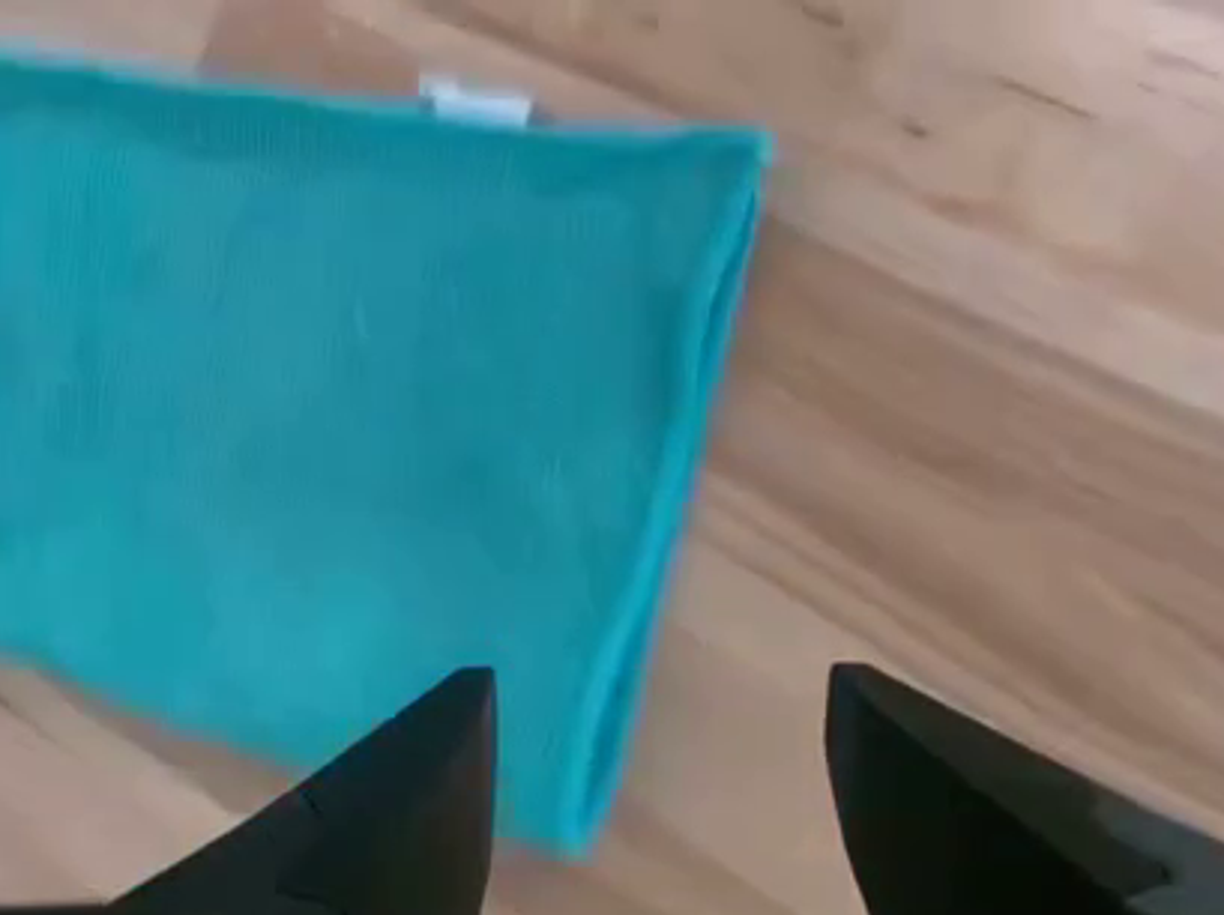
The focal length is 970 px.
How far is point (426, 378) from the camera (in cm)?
20.3
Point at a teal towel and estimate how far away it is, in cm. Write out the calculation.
Pixel: (175, 378)
Endpoints: (129, 706), (207, 85)
Span in pixels = sqrt((207 - 129)**2 + (706 - 85)**2) = 626 px
Real span ~ 14.4 cm
Depth = focal length * real span / span in pixels = 970 * 14.4 / 626 = 22.3 cm
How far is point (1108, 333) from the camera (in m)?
0.167
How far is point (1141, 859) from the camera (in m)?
0.064
